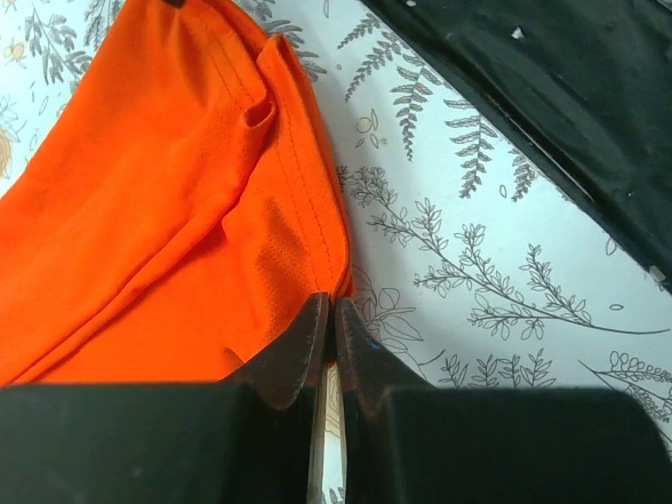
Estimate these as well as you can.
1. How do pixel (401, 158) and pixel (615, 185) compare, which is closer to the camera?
pixel (615, 185)
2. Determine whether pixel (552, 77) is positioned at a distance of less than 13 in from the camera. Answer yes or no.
yes
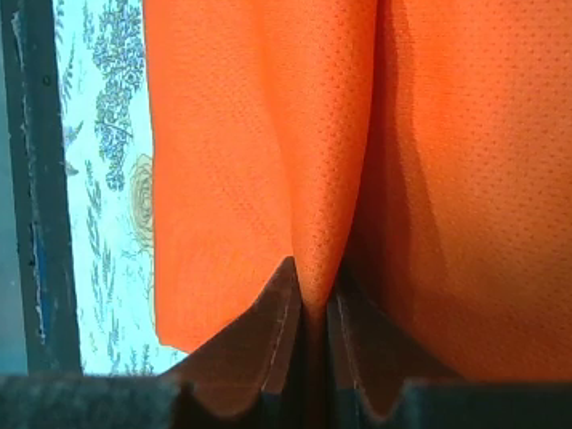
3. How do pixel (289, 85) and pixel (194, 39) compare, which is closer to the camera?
pixel (289, 85)
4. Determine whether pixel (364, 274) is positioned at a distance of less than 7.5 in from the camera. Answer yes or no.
yes
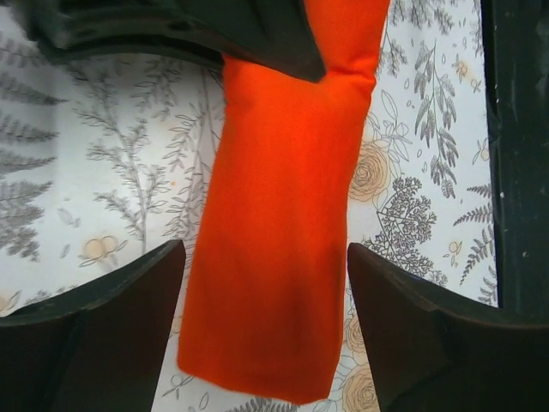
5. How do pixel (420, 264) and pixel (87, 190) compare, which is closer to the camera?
pixel (87, 190)
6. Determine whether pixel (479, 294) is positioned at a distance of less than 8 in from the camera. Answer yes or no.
no
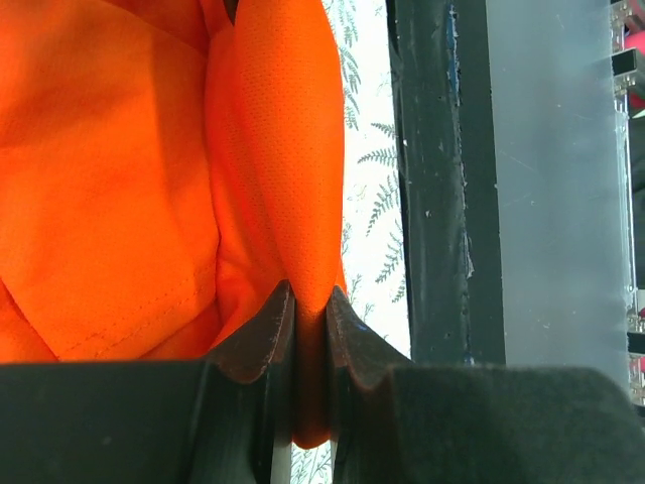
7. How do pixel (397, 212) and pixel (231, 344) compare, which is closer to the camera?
pixel (231, 344)
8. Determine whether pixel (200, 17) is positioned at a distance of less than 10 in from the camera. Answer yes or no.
yes
